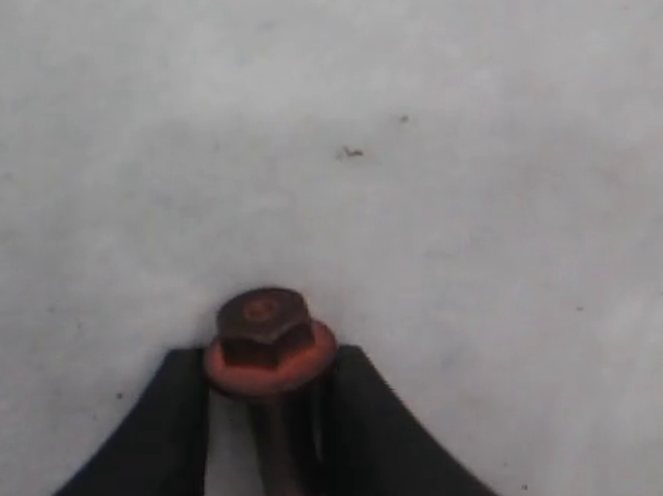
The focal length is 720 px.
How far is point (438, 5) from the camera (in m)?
0.102
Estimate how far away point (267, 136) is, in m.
0.104
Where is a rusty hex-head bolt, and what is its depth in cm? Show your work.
Location: (271, 348)
Endpoints: (208, 371), (312, 319)
Size in the image = √((312 − 208)² + (371 − 319)²) = 116 px
Actual size ≈ 1.6 cm
Distance = focal length × actual size / size in the image = 720 × 1.6 / 116 = 9.9 cm
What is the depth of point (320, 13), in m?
0.100
